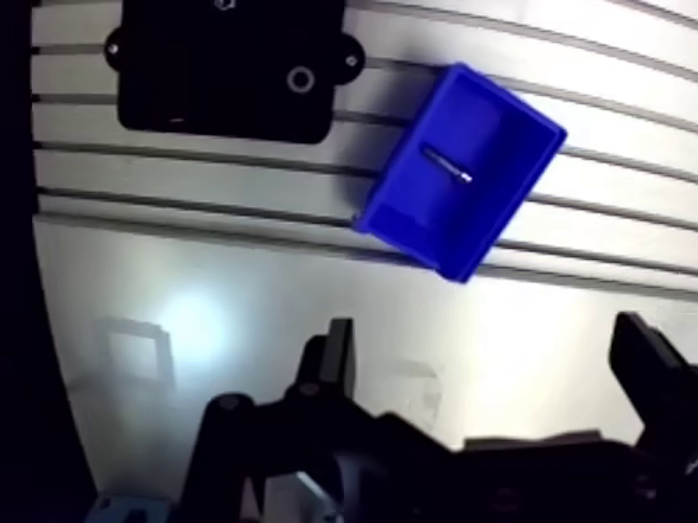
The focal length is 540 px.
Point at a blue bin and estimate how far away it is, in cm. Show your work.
Position in the image: (481, 143)
Opposite edges: (401, 141), (513, 212)
Size in the image = √((513 - 401)² + (212 - 141)²) = 133 px
Physical size ≈ 10.5 cm
Depth = focal length × physical size / size in the image = 540 × 10.5 / 133 = 42.6 cm
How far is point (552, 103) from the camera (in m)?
0.444
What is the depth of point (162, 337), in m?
0.539
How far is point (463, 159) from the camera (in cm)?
46.6
